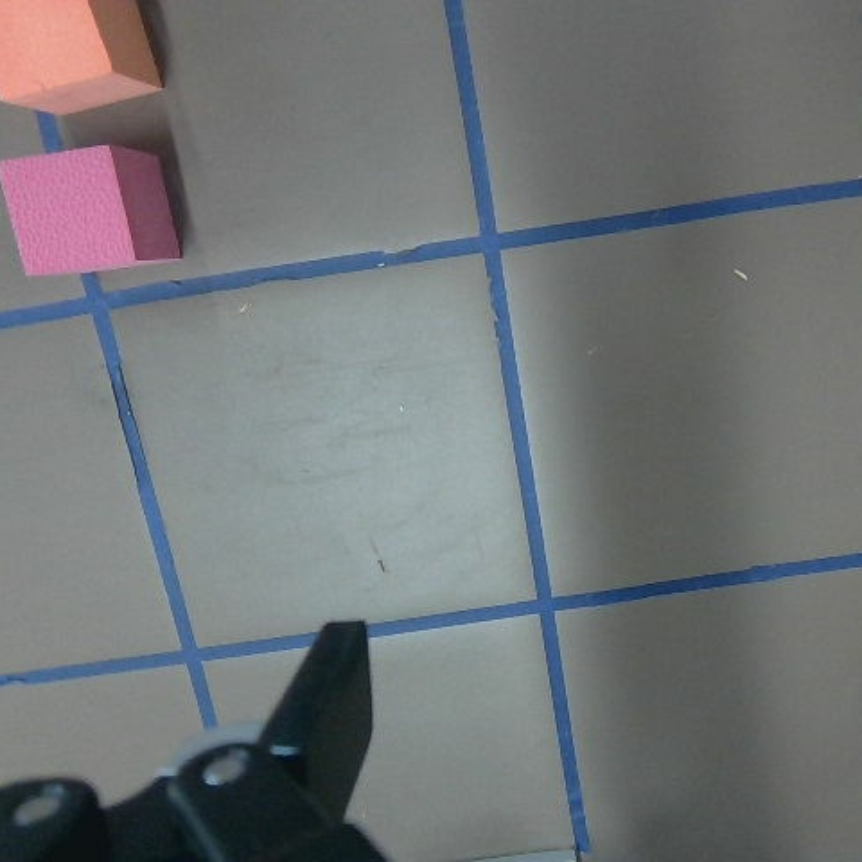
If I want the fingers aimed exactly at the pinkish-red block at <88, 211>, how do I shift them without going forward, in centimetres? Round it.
Left: 26 cm, up: 9 cm.
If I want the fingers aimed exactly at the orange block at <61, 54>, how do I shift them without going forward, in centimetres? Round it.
Left: 27 cm, up: 17 cm.
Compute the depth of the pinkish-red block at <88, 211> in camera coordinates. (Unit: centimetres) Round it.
44 cm.
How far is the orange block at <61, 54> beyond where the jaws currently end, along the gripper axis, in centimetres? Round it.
29 cm.
